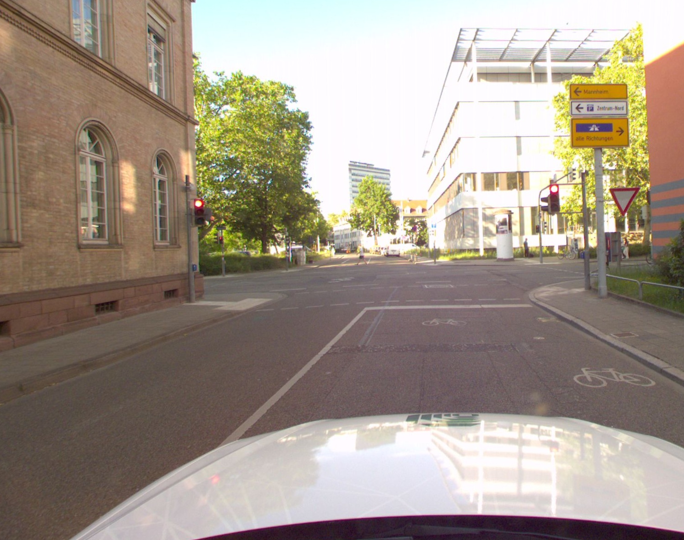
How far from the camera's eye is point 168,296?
582 inches

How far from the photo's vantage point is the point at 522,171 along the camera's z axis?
44183 millimetres

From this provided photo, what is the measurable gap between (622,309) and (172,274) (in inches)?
490

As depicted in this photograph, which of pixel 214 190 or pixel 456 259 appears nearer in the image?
pixel 214 190

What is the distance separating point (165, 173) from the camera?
1496cm

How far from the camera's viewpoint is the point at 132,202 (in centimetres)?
1279

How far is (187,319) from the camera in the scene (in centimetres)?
1166

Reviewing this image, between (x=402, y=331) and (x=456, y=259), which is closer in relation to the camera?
(x=402, y=331)

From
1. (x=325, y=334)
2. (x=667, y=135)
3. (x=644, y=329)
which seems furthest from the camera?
(x=667, y=135)

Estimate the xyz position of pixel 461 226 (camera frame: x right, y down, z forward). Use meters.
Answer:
(13.31, -4.65, 46.58)

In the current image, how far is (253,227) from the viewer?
151ft

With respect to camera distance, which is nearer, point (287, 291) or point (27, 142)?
point (27, 142)

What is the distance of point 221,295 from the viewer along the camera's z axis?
61.6ft

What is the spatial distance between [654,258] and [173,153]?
1431cm

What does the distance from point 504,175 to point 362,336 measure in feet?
137

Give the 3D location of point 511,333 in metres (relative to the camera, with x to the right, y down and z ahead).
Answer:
(3.01, 1.12, 7.45)

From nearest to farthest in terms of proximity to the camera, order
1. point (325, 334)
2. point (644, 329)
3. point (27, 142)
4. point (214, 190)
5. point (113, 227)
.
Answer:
point (644, 329) → point (325, 334) → point (27, 142) → point (113, 227) → point (214, 190)

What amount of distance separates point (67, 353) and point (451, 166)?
165ft

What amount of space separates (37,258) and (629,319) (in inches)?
437

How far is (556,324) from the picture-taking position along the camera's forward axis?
319 inches

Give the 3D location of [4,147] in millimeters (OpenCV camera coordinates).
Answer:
(-5672, -2143, 9133)

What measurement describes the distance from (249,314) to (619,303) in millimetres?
9242

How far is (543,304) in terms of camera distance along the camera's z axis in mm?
10384
